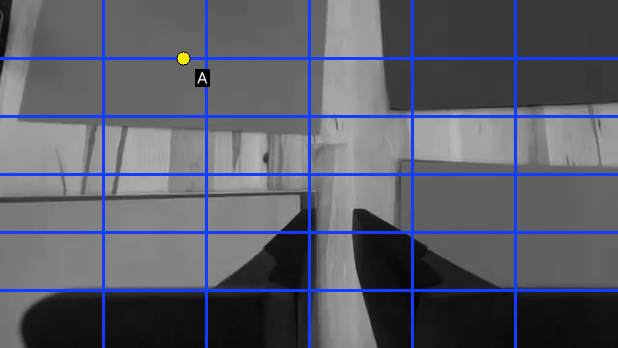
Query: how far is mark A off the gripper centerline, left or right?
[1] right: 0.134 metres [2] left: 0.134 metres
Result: [2]
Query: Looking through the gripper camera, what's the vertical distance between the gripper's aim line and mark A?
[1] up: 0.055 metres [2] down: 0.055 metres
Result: [1]
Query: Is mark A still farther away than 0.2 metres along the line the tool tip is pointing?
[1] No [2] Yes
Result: [2]
